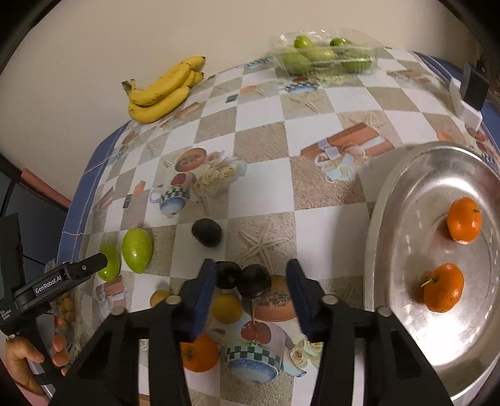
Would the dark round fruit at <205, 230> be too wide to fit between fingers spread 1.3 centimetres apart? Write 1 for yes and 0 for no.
1
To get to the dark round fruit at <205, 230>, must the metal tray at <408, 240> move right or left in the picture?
left
